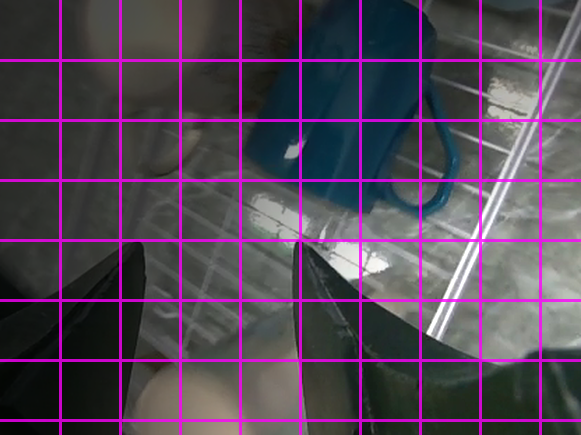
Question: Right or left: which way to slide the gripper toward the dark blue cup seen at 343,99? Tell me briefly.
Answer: Right!

